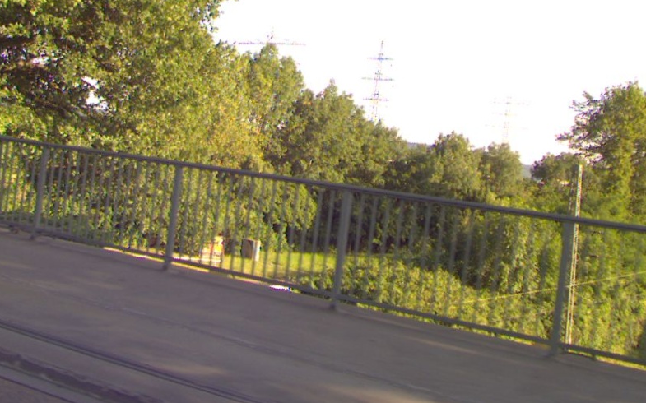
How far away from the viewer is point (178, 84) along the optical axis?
24.9 metres

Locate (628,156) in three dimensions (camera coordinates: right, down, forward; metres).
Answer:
(18.96, -2.76, 52.86)

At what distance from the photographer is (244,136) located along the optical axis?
54.0 meters

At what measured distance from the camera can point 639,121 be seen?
52946mm

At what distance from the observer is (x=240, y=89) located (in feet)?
190

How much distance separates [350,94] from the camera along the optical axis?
67.7 m

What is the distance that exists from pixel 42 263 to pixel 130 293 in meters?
1.52

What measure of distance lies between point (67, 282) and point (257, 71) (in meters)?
52.9

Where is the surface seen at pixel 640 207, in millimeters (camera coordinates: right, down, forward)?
(21537, 337, 57930)

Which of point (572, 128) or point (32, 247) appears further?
point (572, 128)

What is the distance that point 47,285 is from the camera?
749 cm

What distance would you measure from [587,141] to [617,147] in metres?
1.79

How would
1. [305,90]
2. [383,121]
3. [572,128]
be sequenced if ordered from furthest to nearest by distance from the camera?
[383,121], [305,90], [572,128]

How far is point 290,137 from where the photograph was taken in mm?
61071

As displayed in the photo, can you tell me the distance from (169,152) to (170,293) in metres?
20.7

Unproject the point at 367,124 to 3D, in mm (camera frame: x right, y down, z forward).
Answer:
(3530, -6058, 66722)

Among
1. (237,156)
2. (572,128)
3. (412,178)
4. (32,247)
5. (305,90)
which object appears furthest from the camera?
(412,178)

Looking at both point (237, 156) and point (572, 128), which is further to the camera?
point (572, 128)

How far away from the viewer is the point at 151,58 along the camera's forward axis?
81.9 ft

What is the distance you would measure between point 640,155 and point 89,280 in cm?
5311

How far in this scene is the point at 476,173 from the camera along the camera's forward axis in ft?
265

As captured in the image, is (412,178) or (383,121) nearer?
(412,178)

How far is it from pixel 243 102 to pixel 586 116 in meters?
22.7
